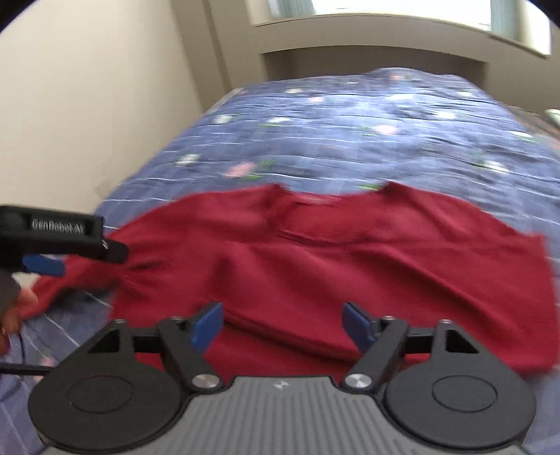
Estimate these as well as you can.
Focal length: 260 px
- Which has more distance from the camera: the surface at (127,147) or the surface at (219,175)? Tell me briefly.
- The surface at (127,147) is farther.
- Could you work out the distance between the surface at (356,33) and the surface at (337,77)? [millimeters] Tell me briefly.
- I'd say 532 mm.
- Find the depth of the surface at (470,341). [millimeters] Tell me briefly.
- 68 mm from the camera.
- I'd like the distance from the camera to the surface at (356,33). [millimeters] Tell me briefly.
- Depth: 1035 mm.
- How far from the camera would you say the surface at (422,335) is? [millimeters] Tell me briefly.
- It's roughly 82 mm from the lens.
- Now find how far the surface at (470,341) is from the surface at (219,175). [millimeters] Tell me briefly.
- 428 mm
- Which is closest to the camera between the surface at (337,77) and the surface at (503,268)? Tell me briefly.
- Closer: the surface at (503,268)
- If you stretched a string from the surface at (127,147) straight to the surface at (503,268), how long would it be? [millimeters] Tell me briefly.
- ~1552 mm
